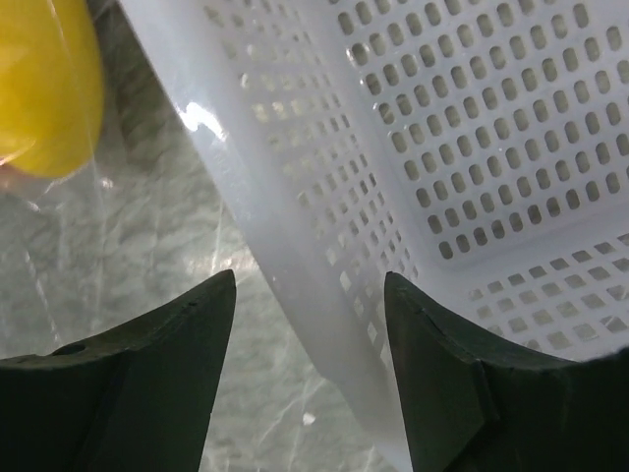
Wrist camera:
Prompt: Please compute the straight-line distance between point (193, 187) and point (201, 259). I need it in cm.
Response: Approx. 4.5 centimetres

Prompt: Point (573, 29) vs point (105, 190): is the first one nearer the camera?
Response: Yes

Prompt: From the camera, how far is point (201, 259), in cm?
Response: Approx. 24.0 centimetres

